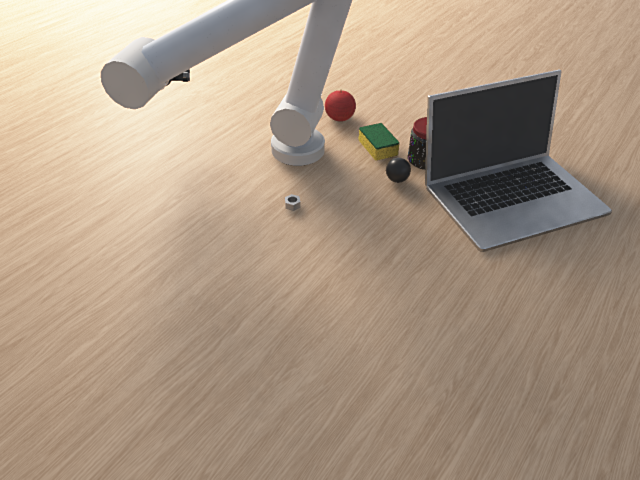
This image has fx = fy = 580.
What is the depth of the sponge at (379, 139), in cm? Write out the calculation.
Real size ~ 7.2 cm
Edges: (367, 150), (389, 132)
Apparent size = sqrt((389 - 367)**2 + (150 - 132)**2) = 28 px
Depth = focal length * real size / apparent size = 580 * 7.2 / 28 = 149.1 cm
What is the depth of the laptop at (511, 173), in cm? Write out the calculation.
Real size ~ 34.0 cm
Edges: (485, 84), (530, 237)
Apparent size = sqrt((530 - 485)**2 + (237 - 84)**2) = 159 px
Depth = focal length * real size / apparent size = 580 * 34.0 / 159 = 124.0 cm
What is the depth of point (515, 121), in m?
1.307
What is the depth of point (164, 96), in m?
1.598
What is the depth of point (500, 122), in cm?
129.3
